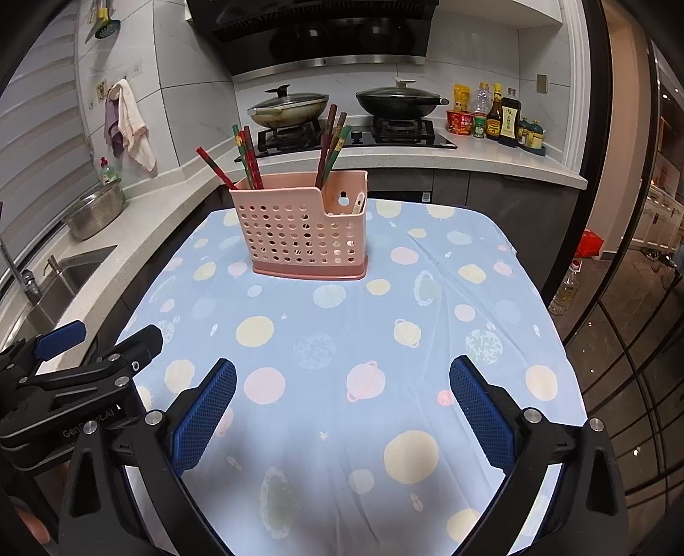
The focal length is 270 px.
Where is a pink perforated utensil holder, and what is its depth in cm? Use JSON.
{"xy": [293, 238], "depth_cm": 35.3}
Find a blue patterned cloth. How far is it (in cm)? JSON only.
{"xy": [343, 445], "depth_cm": 21.8}
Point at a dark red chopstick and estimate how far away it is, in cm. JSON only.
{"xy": [207, 159], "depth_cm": 28.3}
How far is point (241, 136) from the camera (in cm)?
33.2
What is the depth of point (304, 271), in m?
0.392
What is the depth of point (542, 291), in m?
1.003
